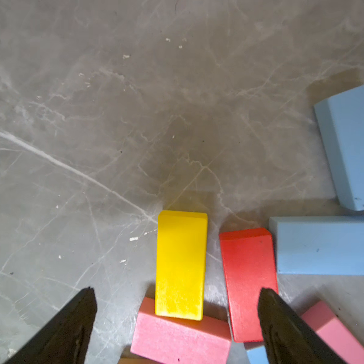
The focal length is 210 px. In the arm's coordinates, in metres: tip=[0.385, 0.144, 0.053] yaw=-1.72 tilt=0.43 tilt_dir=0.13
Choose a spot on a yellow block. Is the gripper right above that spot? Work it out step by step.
Yellow block: pixel (181, 264)
Spot straight below the gripper: (180, 265)
Error right in the picture ≈ 0.000 m
Error up in the picture ≈ 0.001 m
Picture right, in the arm's axes = (cos(yaw), sin(yaw)) = (cos(-1.72), sin(-1.72)) = (-0.149, -0.989)
Picture up, in the arm's axes = (-sin(yaw), cos(yaw)) = (0.989, -0.149)
Move = error right * picture right + error up * picture up = 0.000 * (-0.149, -0.989) + 0.001 * (0.989, -0.149) = (0.001, 0.000) m
Goal = tip + move = (0.385, 0.144) + (0.001, 0.000) = (0.386, 0.144) m
Length of the move = sqrt(0.001^2 + 0.000^2) = 0.001 m
Lined up (within 0.02 m)? 0.001 < 0.02, so yes
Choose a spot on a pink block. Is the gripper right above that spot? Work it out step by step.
Pink block: pixel (181, 340)
Spot straight below the gripper: (180, 265)
Error right in the picture ≈ 0.000 m
Error up in the picture ≈ -0.047 m
Picture right, in the arm's axes = (cos(yaw), sin(yaw)) = (cos(-1.72), sin(-1.72)) = (-0.149, -0.989)
Picture up, in the arm's axes = (-sin(yaw), cos(yaw)) = (0.989, -0.149)
Move = error right * picture right + error up * picture up = 0.000 * (-0.149, -0.989) + (-0.047) * (0.989, -0.149) = (-0.046, 0.007) m
Goal = tip + move = (0.385, 0.144) + (-0.046, 0.007) = (0.339, 0.151) m
Length of the move = sqrt((-0.046)^2 + 0.007^2) = 0.047 m
Lined up (within 0.02 m)? 0.047 >= 0.02, so no
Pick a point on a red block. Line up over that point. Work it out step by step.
Red block: pixel (246, 283)
Spot straight below the gripper: (180, 265)
Error right in the picture ≈ 0.040 m
Error up in the picture ≈ -0.007 m
Picture right, in the arm's axes = (cos(yaw), sin(yaw)) = (cos(-1.72), sin(-1.72)) = (-0.149, -0.989)
Picture up, in the arm's axes = (-sin(yaw), cos(yaw)) = (0.989, -0.149)
Move = error right * picture right + error up * picture up = 0.040 * (-0.149, -0.989) + (-0.007) * (0.989, -0.149) = (-0.013, -0.039) m
Goal = tip + move = (0.385, 0.144) + (-0.013, -0.039) = (0.372, 0.105) m
Length of the move = sqrt((-0.013)^2 + (-0.039)^2) = 0.041 m
Lined up before the move (within 0.02 m)? 0.041 >= 0.02, so no
